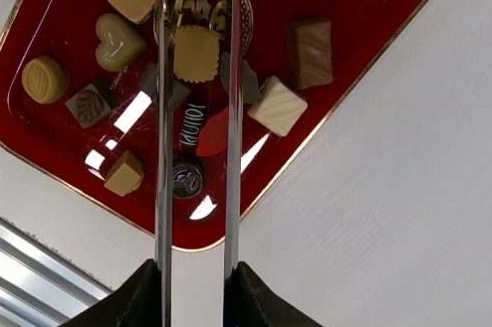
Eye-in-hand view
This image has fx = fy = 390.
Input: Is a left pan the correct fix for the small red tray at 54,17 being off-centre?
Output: Yes
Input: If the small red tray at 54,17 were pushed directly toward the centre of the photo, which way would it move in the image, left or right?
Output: Right
